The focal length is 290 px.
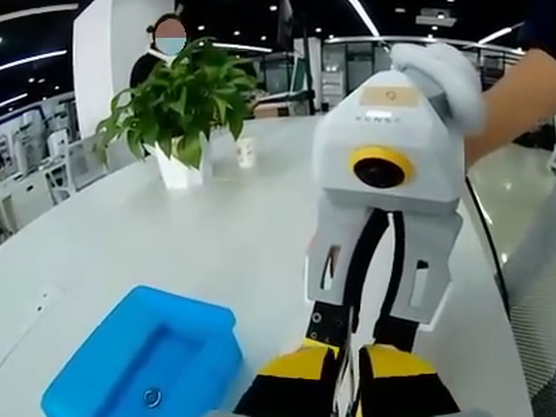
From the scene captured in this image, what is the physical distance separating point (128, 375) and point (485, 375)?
314 mm

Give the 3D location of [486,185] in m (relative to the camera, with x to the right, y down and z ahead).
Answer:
(2.121, -0.263, 2.367)

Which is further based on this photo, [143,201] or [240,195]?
[143,201]

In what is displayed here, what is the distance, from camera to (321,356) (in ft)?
0.330

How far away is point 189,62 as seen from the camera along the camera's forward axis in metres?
0.585

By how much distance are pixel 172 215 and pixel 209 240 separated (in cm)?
16.1

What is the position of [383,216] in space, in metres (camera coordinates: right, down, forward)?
(0.064, 0.005, 0.165)

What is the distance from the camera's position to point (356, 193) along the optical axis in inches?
5.71

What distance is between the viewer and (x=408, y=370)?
7.7 cm

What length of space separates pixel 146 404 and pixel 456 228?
0.888 feet

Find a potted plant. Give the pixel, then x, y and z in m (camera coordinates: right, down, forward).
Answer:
(185, 103), at (-0.198, -0.212, 0.540)

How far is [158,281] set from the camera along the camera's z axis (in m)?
0.351

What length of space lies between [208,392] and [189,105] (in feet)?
1.729

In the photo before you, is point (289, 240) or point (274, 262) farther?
point (289, 240)

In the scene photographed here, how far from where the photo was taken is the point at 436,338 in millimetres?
204

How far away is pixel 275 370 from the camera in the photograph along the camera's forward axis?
0.287 ft

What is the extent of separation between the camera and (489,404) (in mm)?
129

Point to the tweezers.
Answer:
[342,405]

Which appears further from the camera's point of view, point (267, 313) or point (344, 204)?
point (267, 313)
